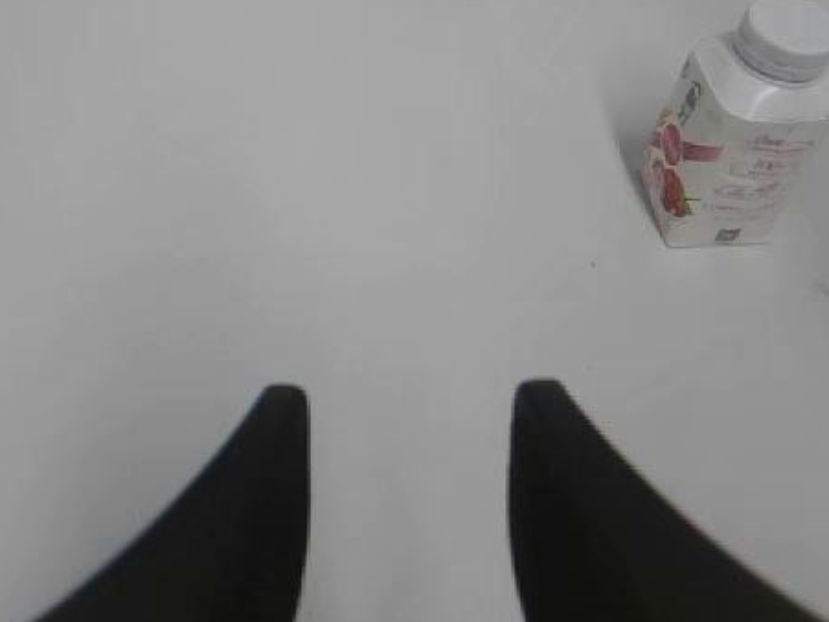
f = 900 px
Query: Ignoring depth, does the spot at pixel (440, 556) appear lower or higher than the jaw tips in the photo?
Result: Lower
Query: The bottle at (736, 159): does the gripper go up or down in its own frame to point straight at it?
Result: Down
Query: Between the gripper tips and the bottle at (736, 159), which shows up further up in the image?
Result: The bottle at (736, 159)
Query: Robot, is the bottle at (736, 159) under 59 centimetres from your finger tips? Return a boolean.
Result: True
